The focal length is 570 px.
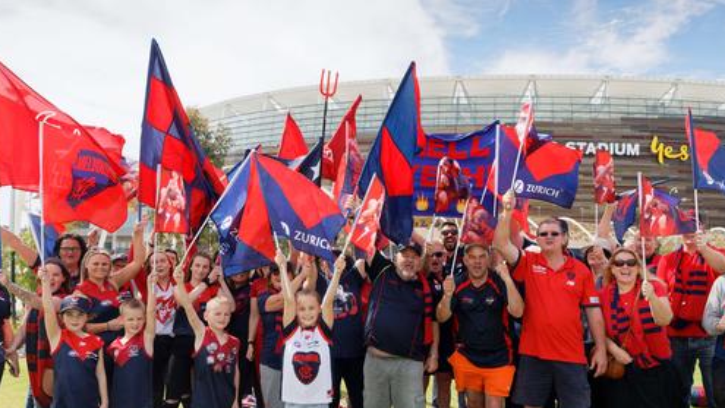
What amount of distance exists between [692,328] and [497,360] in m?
2.04

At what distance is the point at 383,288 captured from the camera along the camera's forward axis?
5392 mm

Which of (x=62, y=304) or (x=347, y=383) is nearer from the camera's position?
(x=62, y=304)

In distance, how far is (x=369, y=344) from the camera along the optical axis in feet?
17.4

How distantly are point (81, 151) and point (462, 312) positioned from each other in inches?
155

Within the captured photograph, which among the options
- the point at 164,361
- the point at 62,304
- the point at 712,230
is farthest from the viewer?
the point at 712,230

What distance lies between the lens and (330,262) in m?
5.08

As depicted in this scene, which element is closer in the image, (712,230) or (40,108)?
(40,108)

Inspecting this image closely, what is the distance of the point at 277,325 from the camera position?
5.74 m

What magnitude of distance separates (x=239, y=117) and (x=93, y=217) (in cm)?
6237

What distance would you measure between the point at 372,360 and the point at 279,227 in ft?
5.07

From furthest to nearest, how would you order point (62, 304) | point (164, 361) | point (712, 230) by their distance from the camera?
point (712, 230)
point (164, 361)
point (62, 304)

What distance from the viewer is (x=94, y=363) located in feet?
15.9

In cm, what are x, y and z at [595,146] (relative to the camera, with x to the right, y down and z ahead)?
(2064, -506, 4937)

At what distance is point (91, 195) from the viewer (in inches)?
225

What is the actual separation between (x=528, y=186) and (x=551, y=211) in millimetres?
42000

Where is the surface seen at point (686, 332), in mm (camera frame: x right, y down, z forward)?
(3204, 1276, 5489)

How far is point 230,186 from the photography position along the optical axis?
17.5 ft

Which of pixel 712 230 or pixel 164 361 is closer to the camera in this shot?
pixel 164 361

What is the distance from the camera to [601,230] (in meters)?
6.68

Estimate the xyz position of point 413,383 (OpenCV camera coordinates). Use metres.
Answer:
(0.47, 1.65, 5.23)

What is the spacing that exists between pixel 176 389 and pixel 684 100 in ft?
206

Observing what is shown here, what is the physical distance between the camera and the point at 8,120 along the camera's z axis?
17.7 ft
